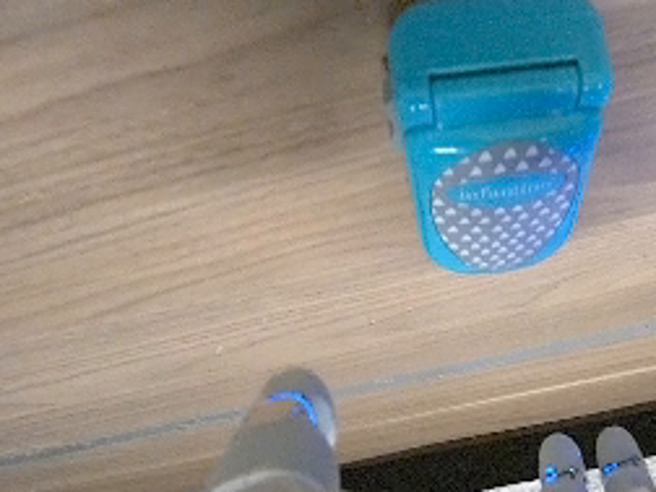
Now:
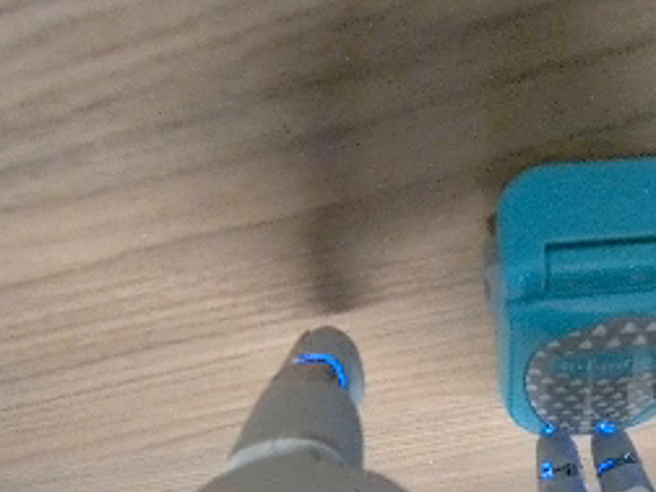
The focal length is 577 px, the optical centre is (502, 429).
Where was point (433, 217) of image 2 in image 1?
[335, 57]
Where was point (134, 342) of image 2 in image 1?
[71, 199]
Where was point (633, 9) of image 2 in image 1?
out of view
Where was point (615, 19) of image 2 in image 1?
out of view
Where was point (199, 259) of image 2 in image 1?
[121, 107]
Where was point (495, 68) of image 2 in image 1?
out of view
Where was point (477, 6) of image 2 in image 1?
out of view
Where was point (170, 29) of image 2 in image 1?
out of view
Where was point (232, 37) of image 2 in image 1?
out of view
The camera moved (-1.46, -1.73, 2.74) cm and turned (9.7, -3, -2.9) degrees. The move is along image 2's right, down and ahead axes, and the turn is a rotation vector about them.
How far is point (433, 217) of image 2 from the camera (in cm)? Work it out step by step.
Match in image 1: (335, 57)
Lens distortion: small, but non-square pixels can throw off triangulation
Depth ≈ 13.3 cm
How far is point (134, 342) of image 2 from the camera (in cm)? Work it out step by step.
Match in image 1: (71, 199)
Lens distortion: small, but non-square pixels can throw off triangulation
Depth ≈ 16.7 cm
